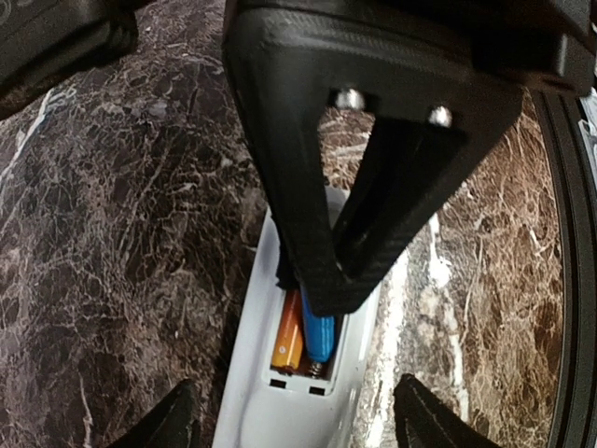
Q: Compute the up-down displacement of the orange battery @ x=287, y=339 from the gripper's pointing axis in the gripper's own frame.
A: 1.0 centimeters up
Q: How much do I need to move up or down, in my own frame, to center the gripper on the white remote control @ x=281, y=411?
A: 0.9 centimeters down
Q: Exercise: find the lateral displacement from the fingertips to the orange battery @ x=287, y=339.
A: 0.4 centimeters to the left
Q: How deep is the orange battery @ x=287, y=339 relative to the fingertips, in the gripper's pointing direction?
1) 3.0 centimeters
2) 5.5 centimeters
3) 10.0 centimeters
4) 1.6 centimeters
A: 4
